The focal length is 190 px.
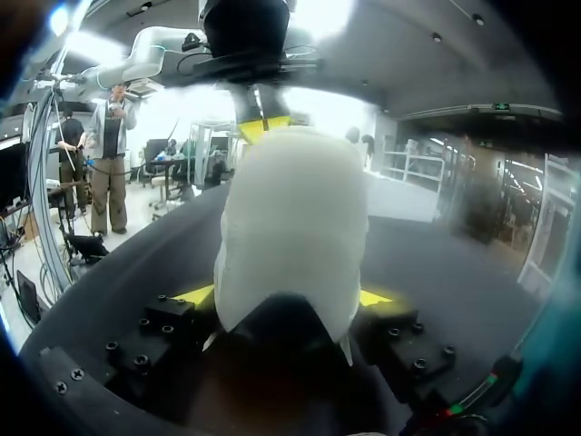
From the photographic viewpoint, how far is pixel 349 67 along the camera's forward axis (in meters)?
3.060

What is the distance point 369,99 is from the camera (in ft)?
12.828

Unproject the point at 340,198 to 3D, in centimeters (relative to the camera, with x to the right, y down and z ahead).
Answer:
(2.1, -0.8, 6.9)

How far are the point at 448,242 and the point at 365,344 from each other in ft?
1.424

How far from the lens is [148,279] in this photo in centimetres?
13.8

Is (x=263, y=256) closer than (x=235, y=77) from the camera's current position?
Yes

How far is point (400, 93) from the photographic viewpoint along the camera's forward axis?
326.5cm

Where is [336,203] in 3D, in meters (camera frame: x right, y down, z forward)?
(0.019, -0.006, 0.068)

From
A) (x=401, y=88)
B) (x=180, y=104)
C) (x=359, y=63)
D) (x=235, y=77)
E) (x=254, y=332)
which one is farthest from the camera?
(x=180, y=104)

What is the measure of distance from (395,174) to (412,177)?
0.790 metres

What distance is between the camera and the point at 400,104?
3.600m

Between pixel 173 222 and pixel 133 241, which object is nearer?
pixel 133 241

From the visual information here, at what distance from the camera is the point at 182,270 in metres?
0.164

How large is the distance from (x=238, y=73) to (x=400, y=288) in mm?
268

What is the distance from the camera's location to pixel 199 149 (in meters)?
1.969

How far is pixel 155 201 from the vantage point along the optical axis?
2691 mm

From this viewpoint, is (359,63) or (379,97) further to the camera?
(379,97)

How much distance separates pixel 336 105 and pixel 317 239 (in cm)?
492.6

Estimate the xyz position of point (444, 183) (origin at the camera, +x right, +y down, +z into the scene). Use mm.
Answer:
(2743, -621, 2399)

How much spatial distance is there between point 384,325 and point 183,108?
204.41 inches

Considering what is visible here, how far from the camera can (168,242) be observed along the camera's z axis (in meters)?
0.207

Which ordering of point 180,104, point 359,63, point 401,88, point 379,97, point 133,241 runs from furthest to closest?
1. point 379,97
2. point 180,104
3. point 401,88
4. point 359,63
5. point 133,241

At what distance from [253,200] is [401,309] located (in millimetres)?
84
